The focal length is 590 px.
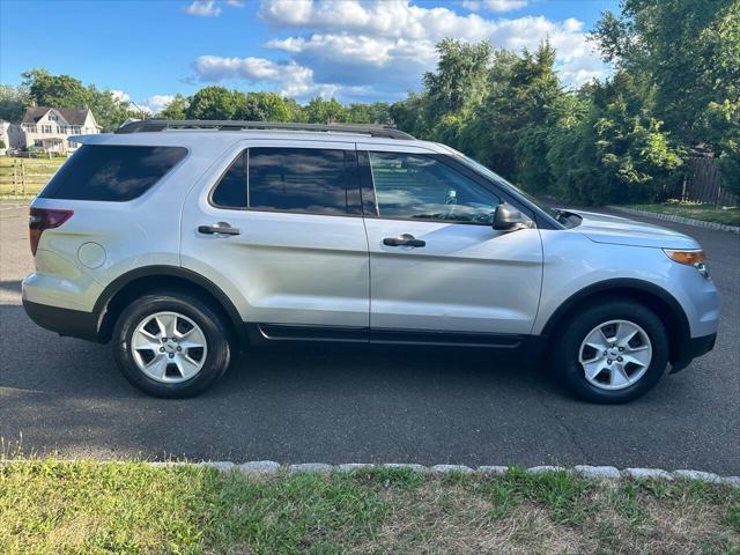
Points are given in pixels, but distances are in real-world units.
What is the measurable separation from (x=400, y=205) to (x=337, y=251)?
582 mm

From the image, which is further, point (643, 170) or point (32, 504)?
point (643, 170)

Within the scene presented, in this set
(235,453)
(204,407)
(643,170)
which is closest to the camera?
(235,453)

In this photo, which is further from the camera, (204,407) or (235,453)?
(204,407)

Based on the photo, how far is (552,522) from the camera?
2828 mm

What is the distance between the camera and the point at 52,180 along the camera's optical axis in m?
4.40

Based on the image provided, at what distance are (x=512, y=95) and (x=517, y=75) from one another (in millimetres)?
1101

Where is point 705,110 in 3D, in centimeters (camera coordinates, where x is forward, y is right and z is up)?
(2189, 1248, 621)

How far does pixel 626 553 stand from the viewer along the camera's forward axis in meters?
2.64

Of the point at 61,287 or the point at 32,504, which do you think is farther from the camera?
the point at 61,287

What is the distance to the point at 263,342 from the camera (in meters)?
4.36

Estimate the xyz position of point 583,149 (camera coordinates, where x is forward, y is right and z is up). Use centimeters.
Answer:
(2242, 812, 486)

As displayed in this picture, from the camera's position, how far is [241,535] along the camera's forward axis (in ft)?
8.68

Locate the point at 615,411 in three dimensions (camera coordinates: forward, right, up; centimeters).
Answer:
(432, 180, -98)

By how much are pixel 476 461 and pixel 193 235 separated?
245 cm

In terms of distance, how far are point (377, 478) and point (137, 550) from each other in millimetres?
1207

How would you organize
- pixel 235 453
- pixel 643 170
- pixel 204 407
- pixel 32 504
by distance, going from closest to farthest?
1. pixel 32 504
2. pixel 235 453
3. pixel 204 407
4. pixel 643 170

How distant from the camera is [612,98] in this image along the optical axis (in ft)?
90.6

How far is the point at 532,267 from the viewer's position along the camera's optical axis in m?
4.21

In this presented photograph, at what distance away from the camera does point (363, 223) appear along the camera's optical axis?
4207 millimetres

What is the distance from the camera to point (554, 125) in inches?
1124

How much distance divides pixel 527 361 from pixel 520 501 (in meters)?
1.65

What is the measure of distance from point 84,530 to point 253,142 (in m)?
2.78
